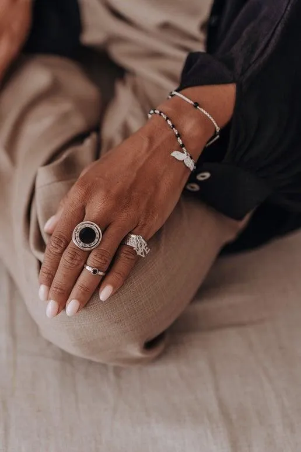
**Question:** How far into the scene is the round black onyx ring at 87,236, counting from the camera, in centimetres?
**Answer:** The round black onyx ring at 87,236 sits about 57.9 cm away.

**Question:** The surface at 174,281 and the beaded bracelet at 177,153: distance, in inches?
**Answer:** Roughly 4.2 in.

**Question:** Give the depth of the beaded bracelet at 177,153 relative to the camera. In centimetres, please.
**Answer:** Roughly 61.1 cm.

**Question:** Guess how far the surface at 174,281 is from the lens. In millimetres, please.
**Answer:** Maybe 628 mm.

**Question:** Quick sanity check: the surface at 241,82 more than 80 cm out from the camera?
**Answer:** No

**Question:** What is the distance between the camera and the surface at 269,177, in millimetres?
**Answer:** 649 mm.

